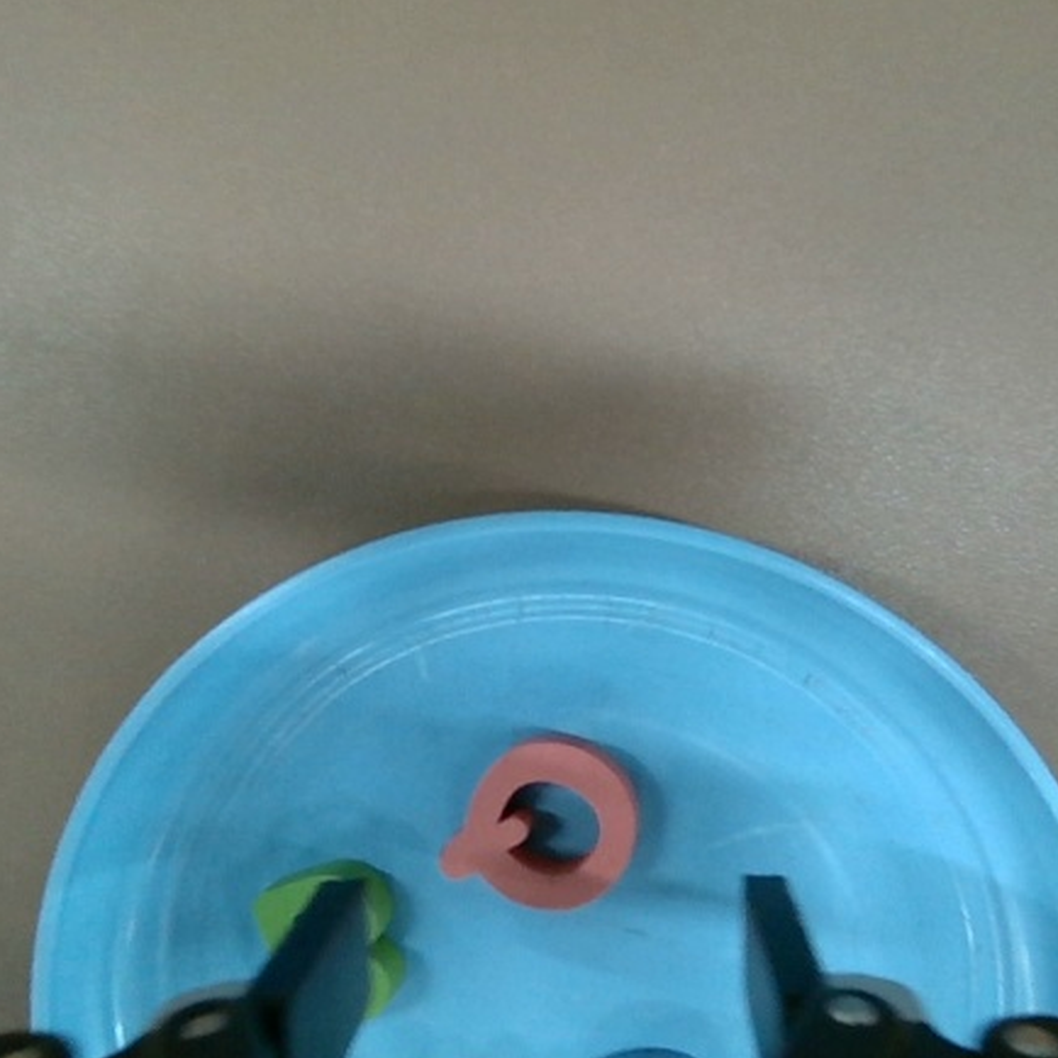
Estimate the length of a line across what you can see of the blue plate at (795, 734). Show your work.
Real span ≈ 17.6 cm
Opposite edges: (44, 911), (1033, 752)
Span in the image = √((1033 − 44)² + (911 − 752)²) = 1002 px
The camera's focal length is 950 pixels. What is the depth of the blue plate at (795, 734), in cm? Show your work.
Distance from the camera = focal length × real span ÷ span in the image = 950 × 17.6 ÷ 1002 = 16.7 cm
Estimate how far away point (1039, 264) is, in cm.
17.1
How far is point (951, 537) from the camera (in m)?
0.177
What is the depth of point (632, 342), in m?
0.176
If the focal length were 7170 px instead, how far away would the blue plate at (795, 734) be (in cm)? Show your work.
Distance from the camera = focal length × real span ÷ span in the image = 7170 × 17.6 ÷ 1002 = 125.9 cm
